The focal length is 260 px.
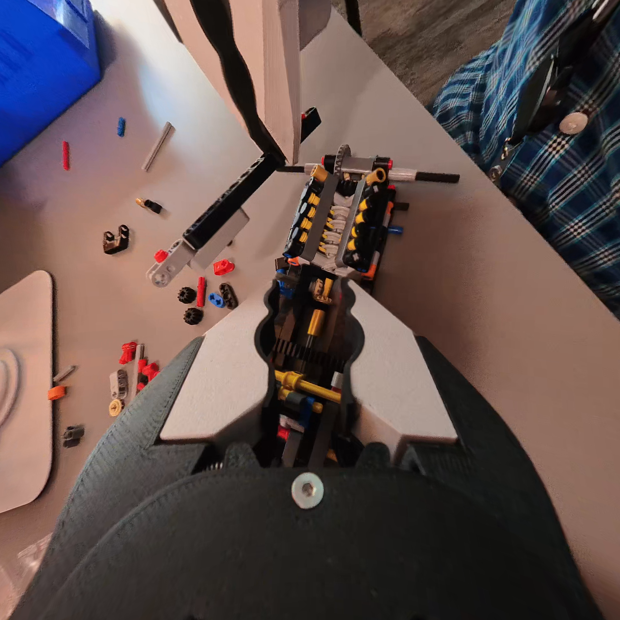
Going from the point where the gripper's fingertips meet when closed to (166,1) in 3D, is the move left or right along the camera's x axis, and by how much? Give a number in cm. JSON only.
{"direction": "left", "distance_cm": 6.3}

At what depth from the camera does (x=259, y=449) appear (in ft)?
0.496

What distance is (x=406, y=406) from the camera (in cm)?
6.9

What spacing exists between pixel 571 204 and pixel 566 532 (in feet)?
0.507

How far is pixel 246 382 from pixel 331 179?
0.432 ft

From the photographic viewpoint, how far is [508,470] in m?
0.056

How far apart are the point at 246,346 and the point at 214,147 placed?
0.231 metres

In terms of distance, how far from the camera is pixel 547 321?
0.129 meters

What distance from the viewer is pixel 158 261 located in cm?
11.2

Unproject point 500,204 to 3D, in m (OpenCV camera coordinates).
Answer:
(0.108, -0.060, 0.148)

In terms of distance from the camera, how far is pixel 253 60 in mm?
105

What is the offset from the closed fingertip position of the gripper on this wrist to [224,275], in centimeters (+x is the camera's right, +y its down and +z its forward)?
(-6.7, -1.2, 5.3)

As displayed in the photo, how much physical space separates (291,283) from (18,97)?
46.1cm

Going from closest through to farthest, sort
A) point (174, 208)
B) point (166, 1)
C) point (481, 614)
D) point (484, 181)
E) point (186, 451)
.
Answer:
point (481, 614)
point (186, 451)
point (166, 1)
point (484, 181)
point (174, 208)

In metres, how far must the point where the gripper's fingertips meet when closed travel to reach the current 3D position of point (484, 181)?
0.120

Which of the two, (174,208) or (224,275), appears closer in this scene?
(224,275)

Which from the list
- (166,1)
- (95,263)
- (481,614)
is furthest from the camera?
(95,263)

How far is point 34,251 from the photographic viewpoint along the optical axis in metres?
0.307

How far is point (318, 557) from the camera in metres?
0.041

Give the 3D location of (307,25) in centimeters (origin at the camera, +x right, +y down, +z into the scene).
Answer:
(-0.1, -12.6, 11.5)

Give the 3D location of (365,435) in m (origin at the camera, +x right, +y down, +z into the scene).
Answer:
(0.015, 0.034, 0.070)

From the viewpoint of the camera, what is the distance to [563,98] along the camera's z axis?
10.7 cm

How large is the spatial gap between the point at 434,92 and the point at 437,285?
4.196 ft

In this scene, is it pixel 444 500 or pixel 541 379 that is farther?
pixel 541 379

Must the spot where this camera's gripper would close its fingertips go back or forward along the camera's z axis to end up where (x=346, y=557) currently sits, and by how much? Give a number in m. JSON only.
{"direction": "back", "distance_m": 0.110}

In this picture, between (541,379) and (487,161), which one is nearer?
(541,379)

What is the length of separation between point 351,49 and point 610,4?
175 millimetres
